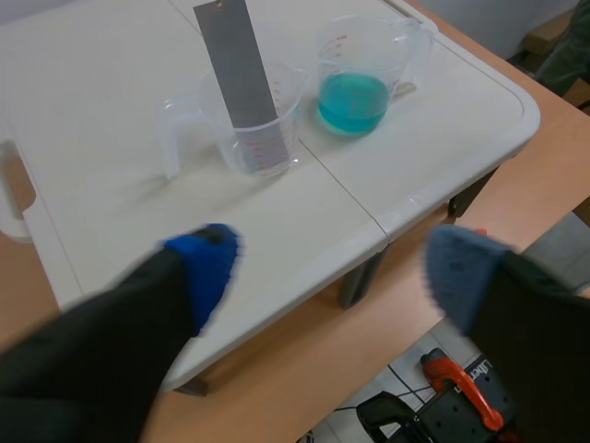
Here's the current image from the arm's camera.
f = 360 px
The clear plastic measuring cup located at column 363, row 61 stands 0.077 m high.
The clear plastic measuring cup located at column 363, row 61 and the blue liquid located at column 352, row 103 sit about 0.077 m from each other.
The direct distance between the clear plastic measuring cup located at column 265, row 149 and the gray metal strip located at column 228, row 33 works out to 0.105 m.
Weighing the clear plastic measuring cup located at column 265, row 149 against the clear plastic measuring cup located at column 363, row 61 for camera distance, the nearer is the clear plastic measuring cup located at column 265, row 149.
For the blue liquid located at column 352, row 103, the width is 0.073 m.
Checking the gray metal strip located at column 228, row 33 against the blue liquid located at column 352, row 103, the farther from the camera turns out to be the blue liquid.
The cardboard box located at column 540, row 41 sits 2.144 m from the camera.
